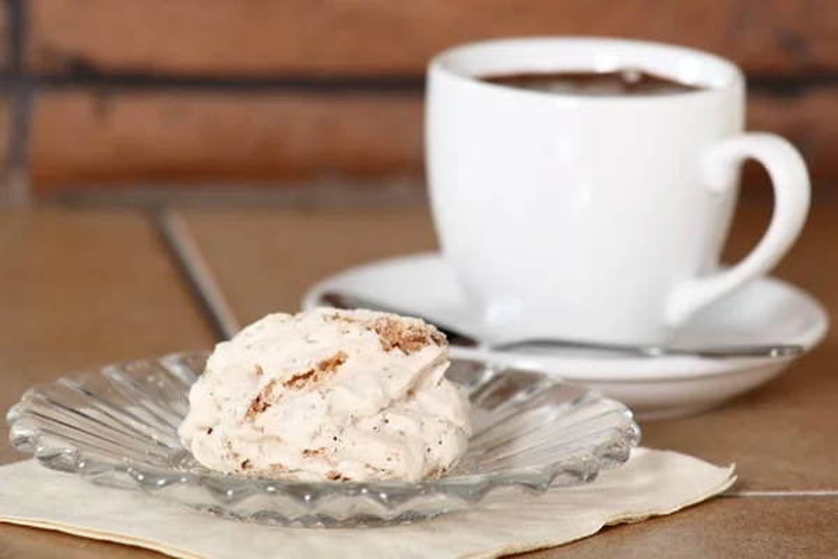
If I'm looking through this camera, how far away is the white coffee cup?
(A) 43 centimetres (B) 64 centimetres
B
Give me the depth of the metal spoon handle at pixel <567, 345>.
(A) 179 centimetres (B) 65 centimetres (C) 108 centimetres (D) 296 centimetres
B
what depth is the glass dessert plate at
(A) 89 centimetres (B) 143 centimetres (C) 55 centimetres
C
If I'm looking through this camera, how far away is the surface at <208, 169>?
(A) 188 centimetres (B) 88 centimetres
B
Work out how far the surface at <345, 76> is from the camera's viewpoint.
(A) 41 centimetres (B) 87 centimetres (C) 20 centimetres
B
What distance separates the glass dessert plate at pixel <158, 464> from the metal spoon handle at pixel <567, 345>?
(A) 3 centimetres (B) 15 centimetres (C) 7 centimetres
B
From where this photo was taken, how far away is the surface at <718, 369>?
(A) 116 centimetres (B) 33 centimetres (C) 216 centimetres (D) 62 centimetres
D
